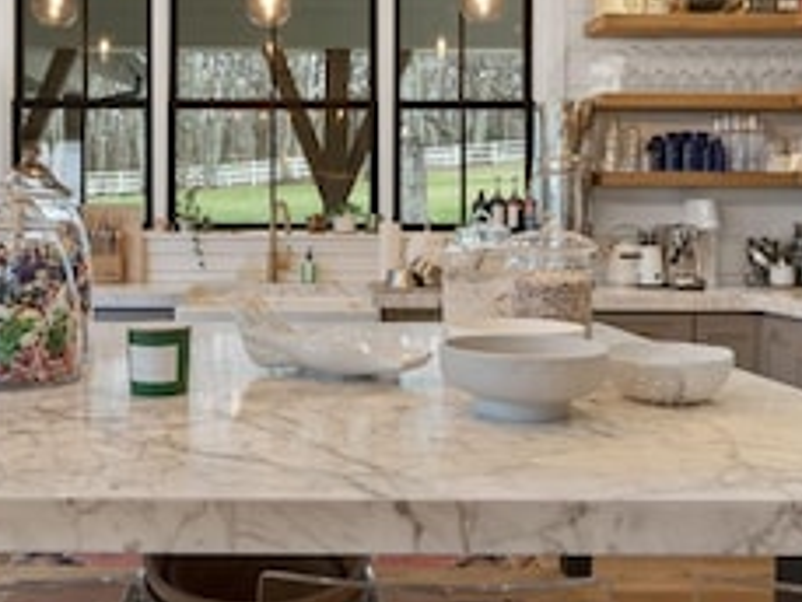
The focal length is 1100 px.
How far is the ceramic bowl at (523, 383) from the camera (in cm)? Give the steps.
Opposite edges: (440, 369), (607, 369)
Real size ≈ 23.7 cm
Size in pixels = 607 − 440 = 167 px
Depth = focal length × real size / size in pixels = 1100 × 23.7 / 167 = 156.1 cm
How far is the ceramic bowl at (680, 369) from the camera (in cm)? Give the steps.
Opposite edges: (610, 366), (735, 369)
Real size ≈ 20.1 cm
Size in pixels = √((735 − 610)² + (369 − 366)²) = 125 px
Depth = focal length × real size / size in pixels = 1100 × 20.1 / 125 = 176.9 cm
